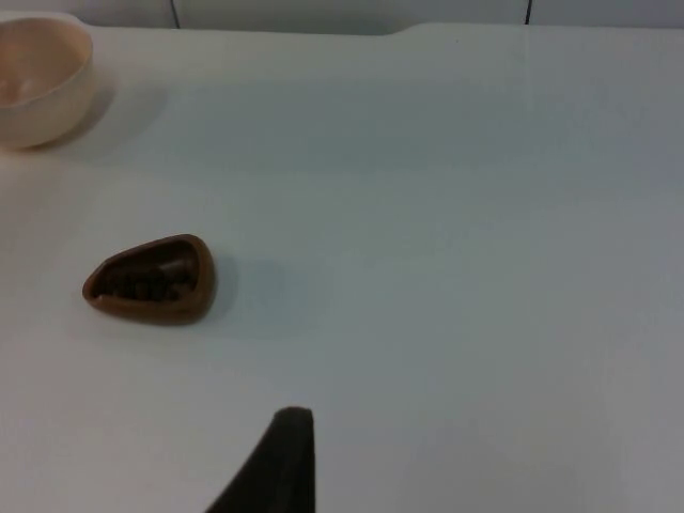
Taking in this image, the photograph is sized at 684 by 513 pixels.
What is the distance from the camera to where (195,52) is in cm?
71.2

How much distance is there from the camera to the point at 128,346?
18.46 inches

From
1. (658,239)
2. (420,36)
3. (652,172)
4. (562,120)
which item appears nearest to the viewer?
(658,239)

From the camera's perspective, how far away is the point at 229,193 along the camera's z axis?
0.57m

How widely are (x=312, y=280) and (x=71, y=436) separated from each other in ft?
0.65

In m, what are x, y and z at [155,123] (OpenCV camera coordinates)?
(-0.179, -0.147, 0.634)

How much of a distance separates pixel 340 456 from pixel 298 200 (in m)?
0.23

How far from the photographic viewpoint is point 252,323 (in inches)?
18.77

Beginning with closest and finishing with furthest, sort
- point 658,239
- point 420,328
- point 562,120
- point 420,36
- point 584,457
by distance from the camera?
point 584,457
point 420,328
point 658,239
point 562,120
point 420,36

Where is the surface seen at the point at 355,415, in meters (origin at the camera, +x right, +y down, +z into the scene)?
(0.010, 0.092, 0.426)

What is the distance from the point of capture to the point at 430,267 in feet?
1.65

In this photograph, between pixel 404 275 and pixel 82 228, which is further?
pixel 82 228

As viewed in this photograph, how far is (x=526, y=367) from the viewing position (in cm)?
44.3

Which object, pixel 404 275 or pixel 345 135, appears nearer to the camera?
pixel 404 275

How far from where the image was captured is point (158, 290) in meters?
0.50

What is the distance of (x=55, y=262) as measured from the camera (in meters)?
0.52

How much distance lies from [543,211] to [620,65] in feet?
0.76

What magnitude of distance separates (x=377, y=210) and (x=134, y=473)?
27.6 centimetres

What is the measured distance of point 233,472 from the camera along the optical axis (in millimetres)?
405

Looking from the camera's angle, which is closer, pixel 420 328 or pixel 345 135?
pixel 420 328

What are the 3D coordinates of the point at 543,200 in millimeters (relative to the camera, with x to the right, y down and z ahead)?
(168, -62, 543)

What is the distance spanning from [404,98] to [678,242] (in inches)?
11.08

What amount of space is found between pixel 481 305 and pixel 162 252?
244mm
